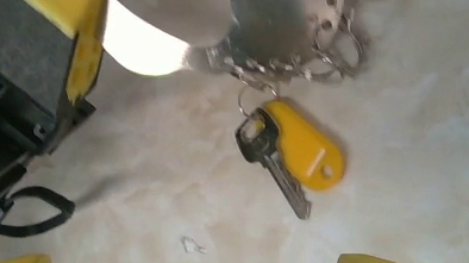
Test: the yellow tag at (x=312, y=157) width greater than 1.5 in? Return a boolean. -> False
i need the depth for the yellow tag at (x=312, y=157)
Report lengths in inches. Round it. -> 8 in
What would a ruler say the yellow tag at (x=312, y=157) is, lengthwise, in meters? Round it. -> 0.04 m
